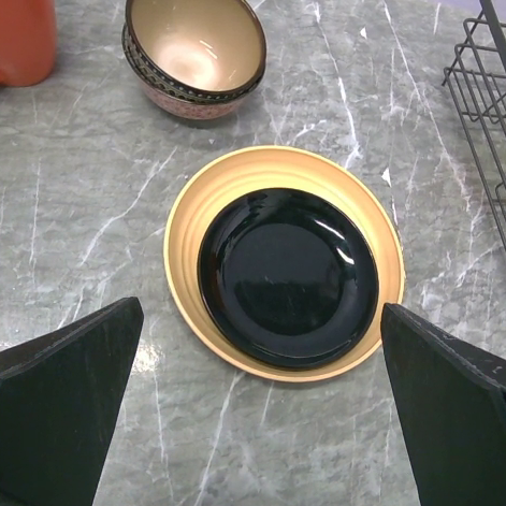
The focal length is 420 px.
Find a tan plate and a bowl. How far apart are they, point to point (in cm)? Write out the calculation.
Tan plate: at (253, 169), depth ~ 36.6 cm
Bowl: at (203, 47), depth ~ 37.5 cm
Offset in the image plane ~ 12.0 cm
Depth offset = 37.5 - 36.6 = 0.9 cm
Total distance = sqrt(offset in the image plane**2 + depth offset**2) = sqrt(12.0**2 + 0.9**2) = 12.0 cm
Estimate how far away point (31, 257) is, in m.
0.306
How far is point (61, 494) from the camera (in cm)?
9.7
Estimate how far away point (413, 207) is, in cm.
42.3
